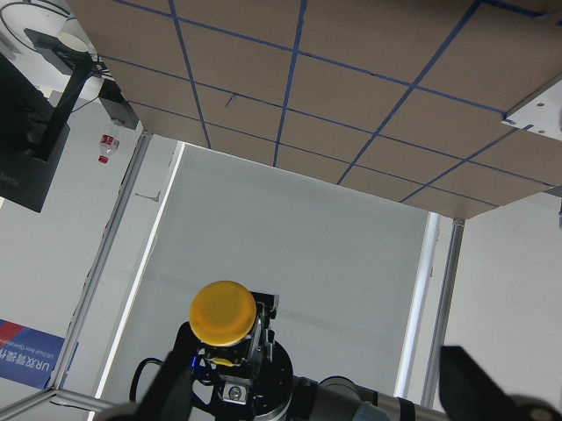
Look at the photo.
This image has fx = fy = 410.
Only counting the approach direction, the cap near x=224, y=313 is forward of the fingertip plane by 15.3cm.
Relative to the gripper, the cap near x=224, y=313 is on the left.
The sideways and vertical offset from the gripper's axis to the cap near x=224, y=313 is 5.8cm to the left and 3.6cm down.
